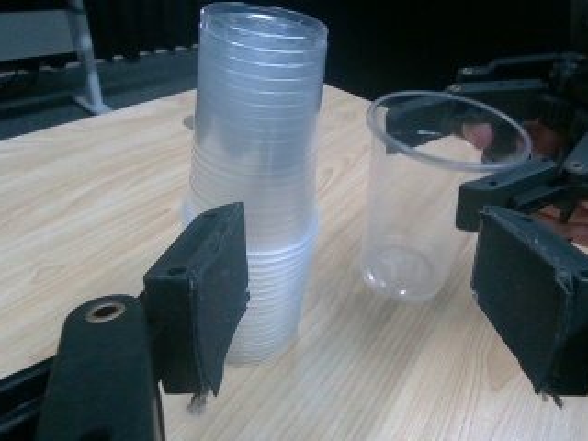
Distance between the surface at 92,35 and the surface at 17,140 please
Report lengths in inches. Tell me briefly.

Roughly 79.2 inches.

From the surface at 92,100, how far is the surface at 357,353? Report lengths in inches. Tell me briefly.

roughly 69.2 inches

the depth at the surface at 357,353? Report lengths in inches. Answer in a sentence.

I'd say 10.1 inches.

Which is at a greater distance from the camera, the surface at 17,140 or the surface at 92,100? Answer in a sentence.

The surface at 92,100 is farther.

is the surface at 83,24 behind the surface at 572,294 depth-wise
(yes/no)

Yes

